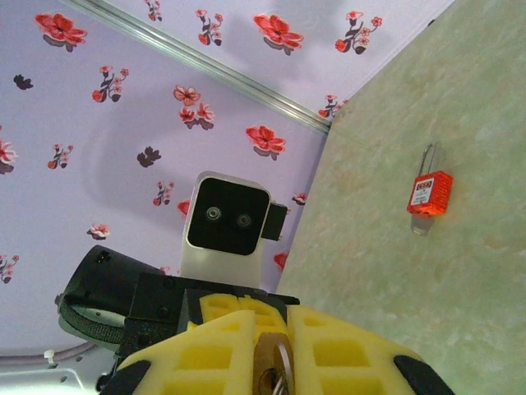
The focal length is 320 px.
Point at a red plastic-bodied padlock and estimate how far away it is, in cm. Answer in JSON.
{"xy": [431, 188], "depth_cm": 34.7}
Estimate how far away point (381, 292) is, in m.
0.384
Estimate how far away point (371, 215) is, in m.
0.483
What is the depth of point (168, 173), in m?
0.800
